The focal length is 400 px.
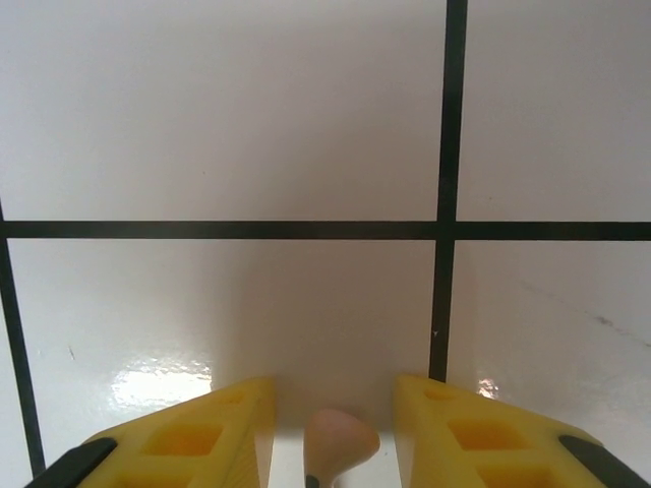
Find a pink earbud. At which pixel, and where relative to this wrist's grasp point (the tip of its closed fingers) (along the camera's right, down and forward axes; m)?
(340, 439), offset (0.001, 0.008, -0.004)

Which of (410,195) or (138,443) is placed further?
(410,195)

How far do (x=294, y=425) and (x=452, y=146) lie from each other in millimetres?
73

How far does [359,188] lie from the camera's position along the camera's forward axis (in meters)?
0.084

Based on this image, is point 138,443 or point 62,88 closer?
point 138,443

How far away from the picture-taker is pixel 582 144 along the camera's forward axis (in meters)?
0.080

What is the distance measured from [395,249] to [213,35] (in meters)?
0.057

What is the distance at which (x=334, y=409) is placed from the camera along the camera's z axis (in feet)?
0.311

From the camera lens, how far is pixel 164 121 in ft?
0.273

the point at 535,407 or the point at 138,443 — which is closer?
the point at 138,443

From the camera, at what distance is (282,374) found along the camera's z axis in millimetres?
93

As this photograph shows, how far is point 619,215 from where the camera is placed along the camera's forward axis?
8.2 centimetres

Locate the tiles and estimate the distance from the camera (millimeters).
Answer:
(225,123), 83 millimeters

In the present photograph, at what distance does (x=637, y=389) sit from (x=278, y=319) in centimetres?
8.2

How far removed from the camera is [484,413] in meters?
0.071

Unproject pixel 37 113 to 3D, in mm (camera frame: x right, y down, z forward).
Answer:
(-61, -29, 84)

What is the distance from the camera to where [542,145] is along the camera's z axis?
0.080 meters

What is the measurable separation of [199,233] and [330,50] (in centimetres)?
4.6

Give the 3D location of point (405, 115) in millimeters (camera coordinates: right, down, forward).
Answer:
(16, -27, 80)
